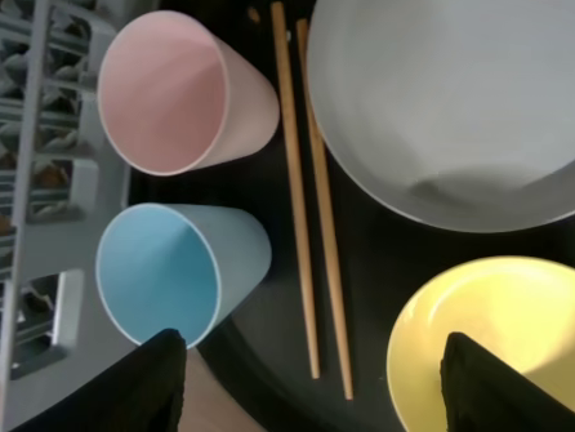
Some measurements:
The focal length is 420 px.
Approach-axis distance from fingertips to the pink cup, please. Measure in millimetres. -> Approximately 173mm.
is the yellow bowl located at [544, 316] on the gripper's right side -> Yes.
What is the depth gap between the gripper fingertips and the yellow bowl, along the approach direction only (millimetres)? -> Approximately 109mm.
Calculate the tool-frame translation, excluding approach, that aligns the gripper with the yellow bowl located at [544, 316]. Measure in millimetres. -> 127mm to the right / 82mm down.
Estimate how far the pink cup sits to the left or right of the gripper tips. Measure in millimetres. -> 72mm to the left.
